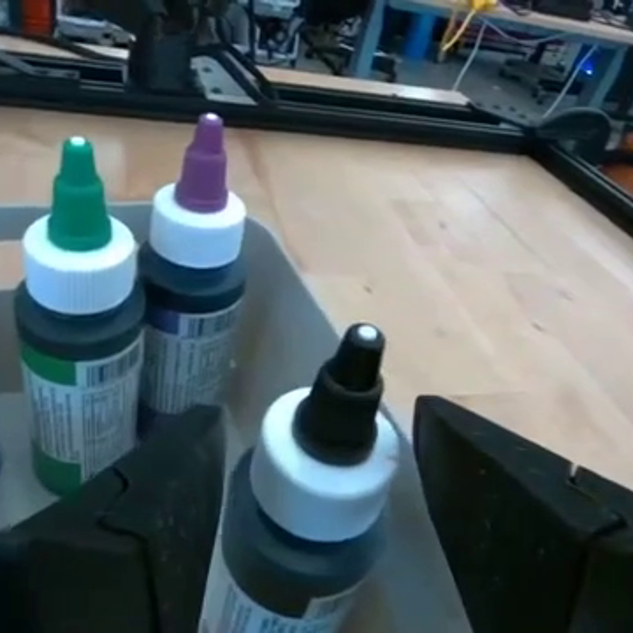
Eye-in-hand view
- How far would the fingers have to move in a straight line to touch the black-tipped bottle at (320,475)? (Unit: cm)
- 1.6 centimeters
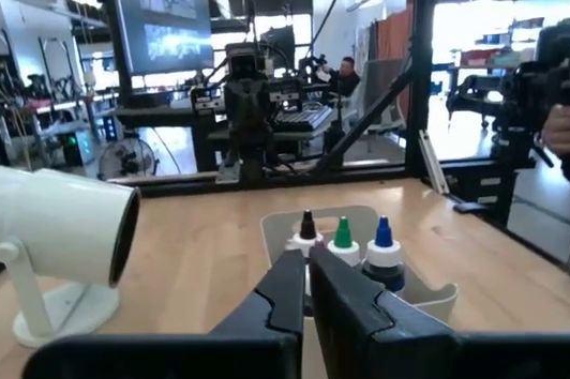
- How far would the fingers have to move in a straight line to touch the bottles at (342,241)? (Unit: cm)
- 19.5 centimeters
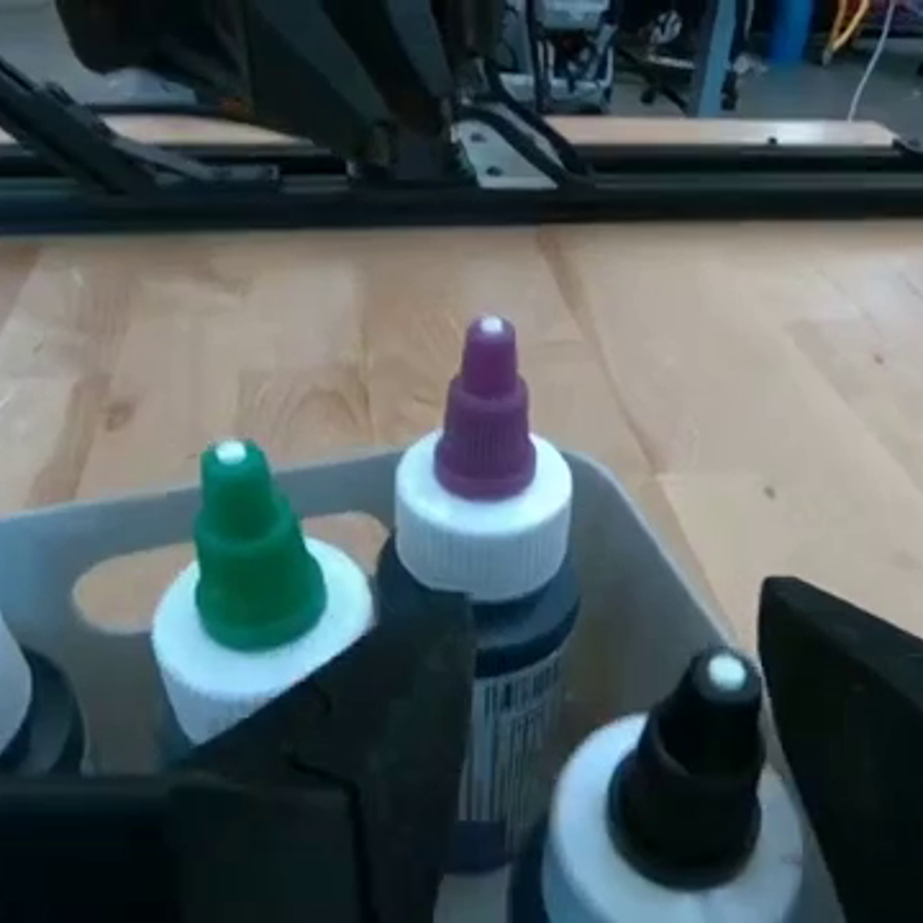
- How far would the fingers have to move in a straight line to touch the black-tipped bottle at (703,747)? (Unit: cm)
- 3.1 centimeters
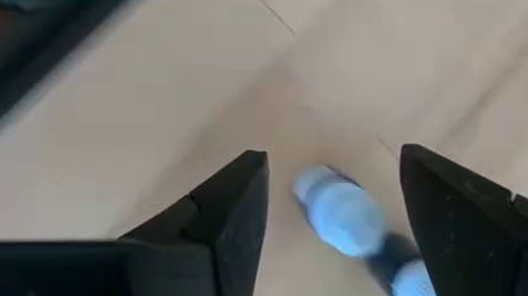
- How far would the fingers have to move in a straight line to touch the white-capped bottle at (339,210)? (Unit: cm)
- 1.3 centimeters
